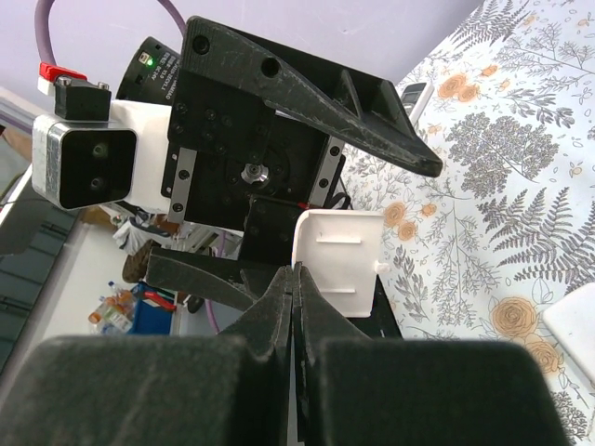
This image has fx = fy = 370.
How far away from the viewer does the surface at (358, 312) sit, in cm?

15.4

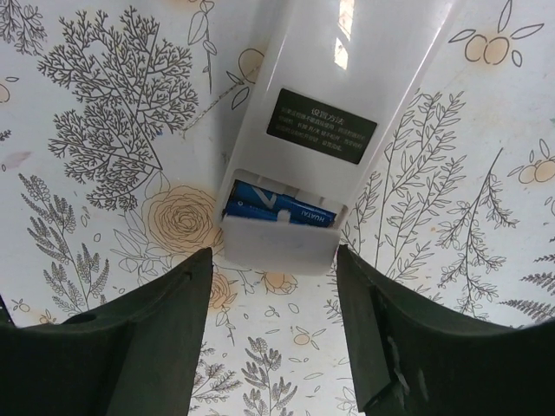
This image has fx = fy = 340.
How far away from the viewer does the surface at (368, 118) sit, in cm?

12.1

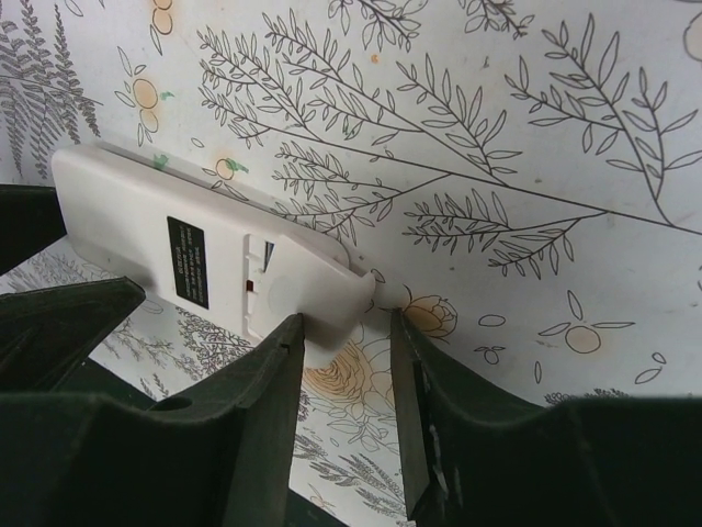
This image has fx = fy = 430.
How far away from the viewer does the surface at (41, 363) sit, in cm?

15.7

